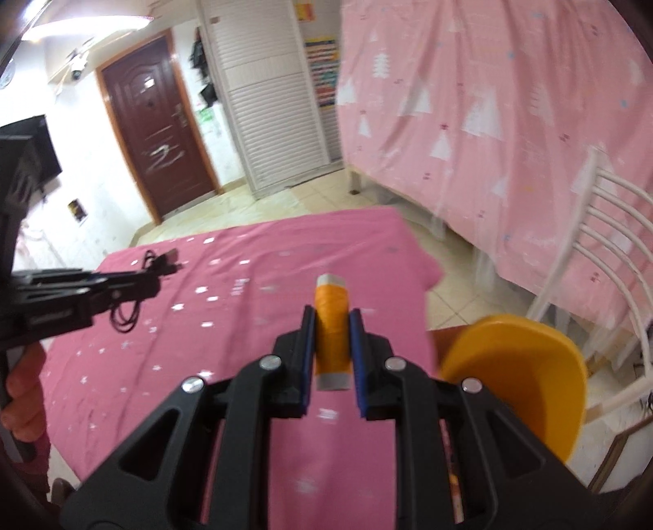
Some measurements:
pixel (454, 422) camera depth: 2.4 inches
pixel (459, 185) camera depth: 37.6 inches
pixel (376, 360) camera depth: 3.3 inches
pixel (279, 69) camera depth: 63.5 inches
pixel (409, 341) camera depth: 6.5 inches
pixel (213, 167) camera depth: 93.5 inches
